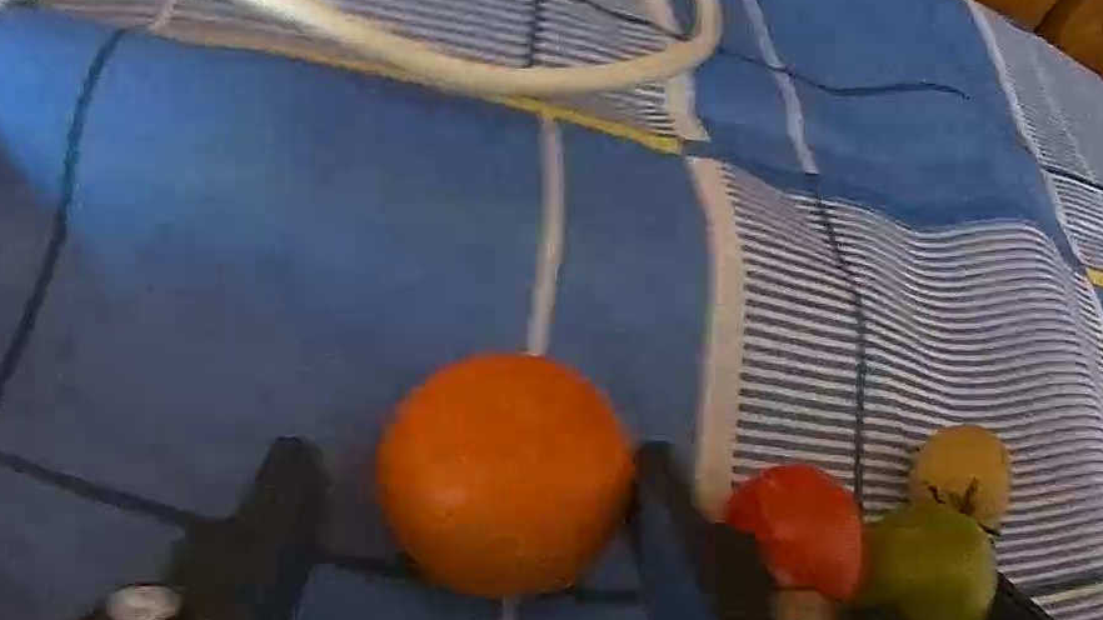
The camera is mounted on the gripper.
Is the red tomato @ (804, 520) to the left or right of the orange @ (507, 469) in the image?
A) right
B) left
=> A
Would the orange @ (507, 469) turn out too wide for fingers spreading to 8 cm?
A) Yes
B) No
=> B
